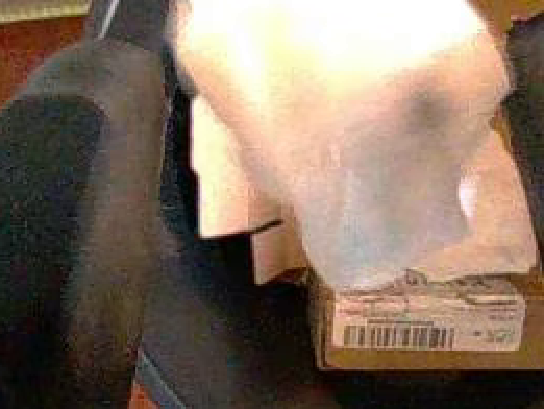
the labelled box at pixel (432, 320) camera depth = 14.8 inches.
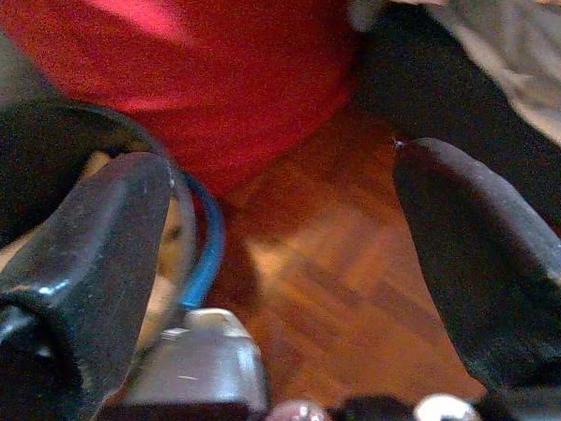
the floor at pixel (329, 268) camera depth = 23.4 inches.
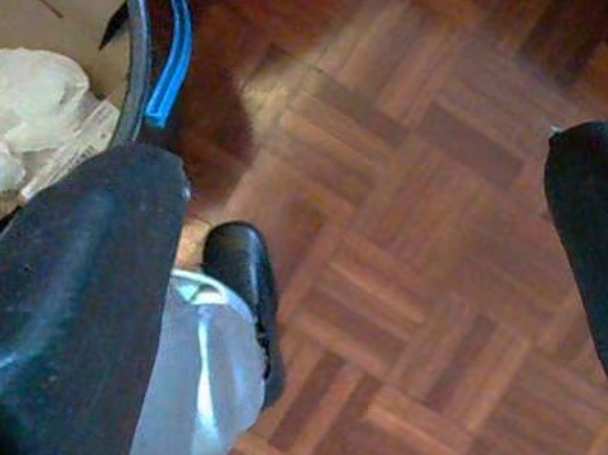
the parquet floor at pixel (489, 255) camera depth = 25.8 inches.
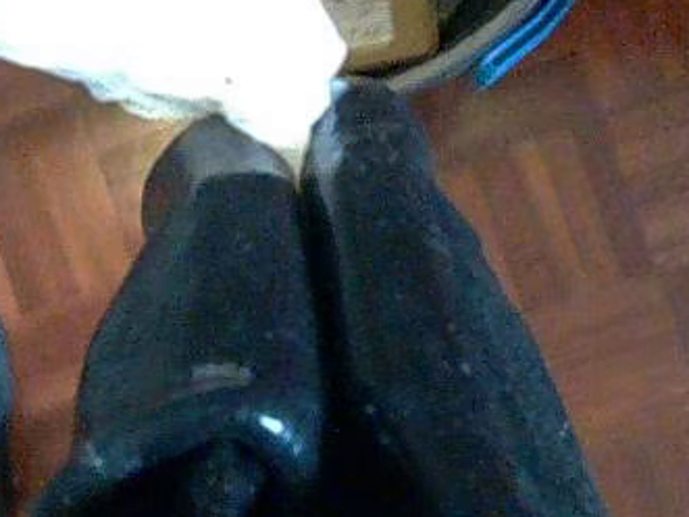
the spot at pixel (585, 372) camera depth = 26.8 inches.
